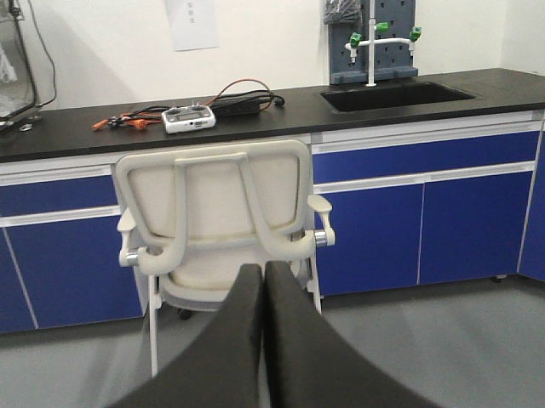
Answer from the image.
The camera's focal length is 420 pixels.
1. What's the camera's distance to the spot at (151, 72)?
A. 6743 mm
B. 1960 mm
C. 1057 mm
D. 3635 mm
B.
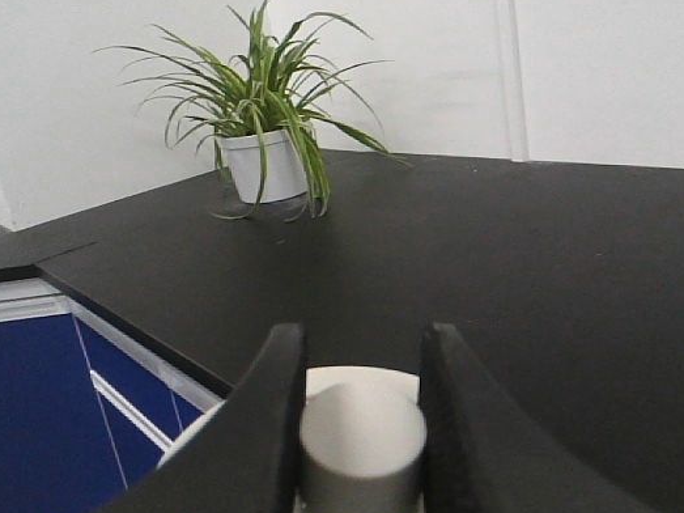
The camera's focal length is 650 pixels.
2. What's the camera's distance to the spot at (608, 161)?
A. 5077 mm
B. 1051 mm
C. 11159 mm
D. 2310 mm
B.
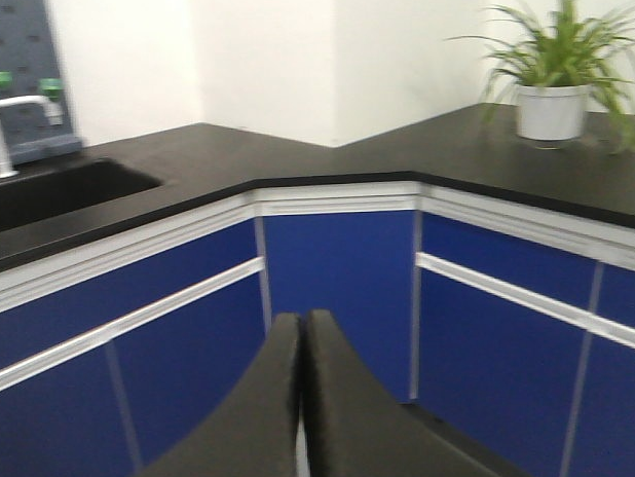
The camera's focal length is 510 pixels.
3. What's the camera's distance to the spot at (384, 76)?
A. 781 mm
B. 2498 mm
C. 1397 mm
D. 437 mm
C.
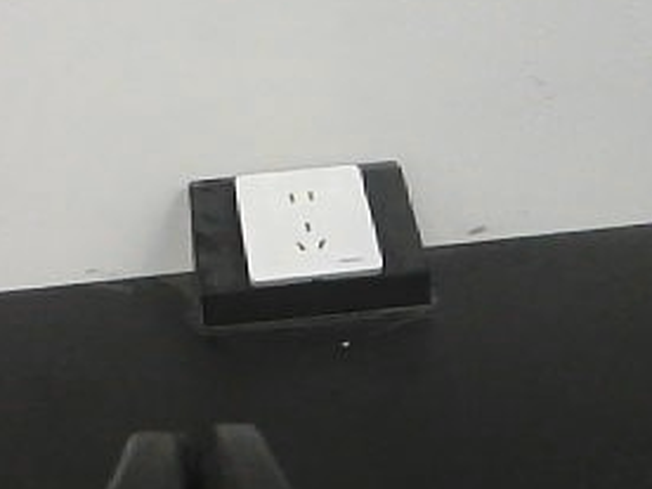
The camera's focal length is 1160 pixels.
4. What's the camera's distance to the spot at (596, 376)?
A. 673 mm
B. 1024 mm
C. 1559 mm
A.
